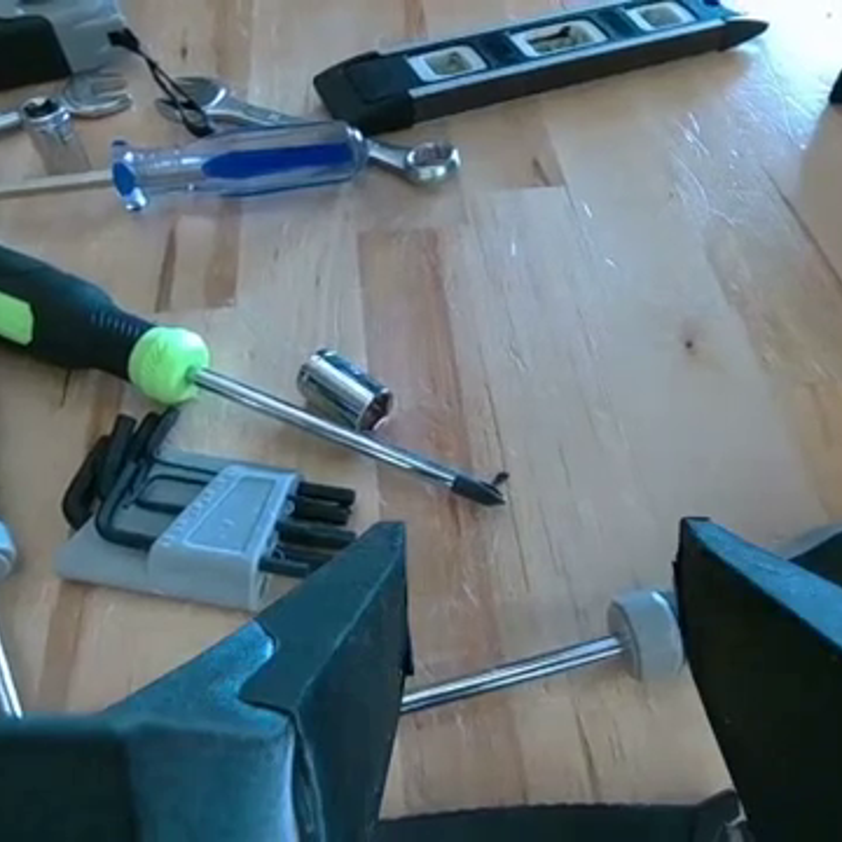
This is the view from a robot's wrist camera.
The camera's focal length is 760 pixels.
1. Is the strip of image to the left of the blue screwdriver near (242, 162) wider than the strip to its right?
No
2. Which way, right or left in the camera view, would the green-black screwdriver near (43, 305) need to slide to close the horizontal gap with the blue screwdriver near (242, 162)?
Right
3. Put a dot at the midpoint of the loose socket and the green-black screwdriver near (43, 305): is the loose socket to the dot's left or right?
Right
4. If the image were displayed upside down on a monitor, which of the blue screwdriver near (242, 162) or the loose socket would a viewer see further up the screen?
The loose socket
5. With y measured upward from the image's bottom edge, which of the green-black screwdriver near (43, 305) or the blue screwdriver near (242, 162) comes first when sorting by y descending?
The blue screwdriver
